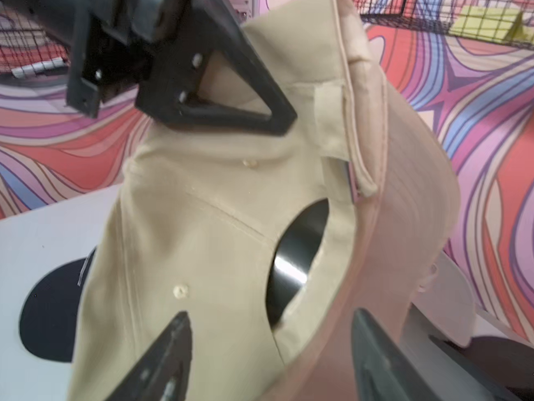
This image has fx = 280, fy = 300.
Q1. Is the strap located at (332, 120) right of the gripper or left of it?
1. right
2. left
A1. 1. right

Q2. Up or down in my own frame, to aim at the strap located at (332, 120)?
1. up
2. down
A2. 1. up

Q3. tcp to the strap located at (332, 120) along the approach axis, how far
1. 55mm
2. 120mm
3. 262mm
A3. 1. 55mm

